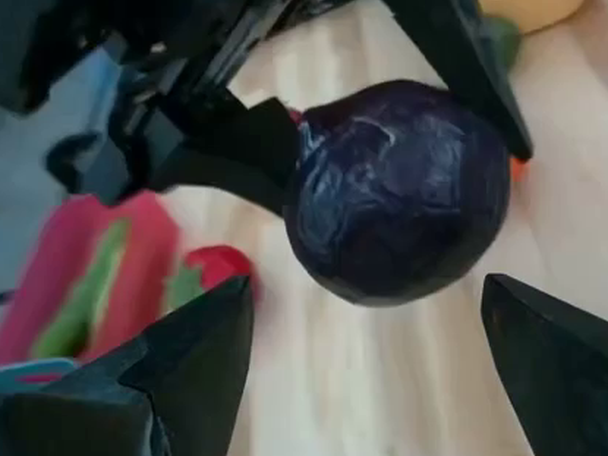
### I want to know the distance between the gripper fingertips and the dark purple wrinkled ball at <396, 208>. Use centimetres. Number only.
2.2

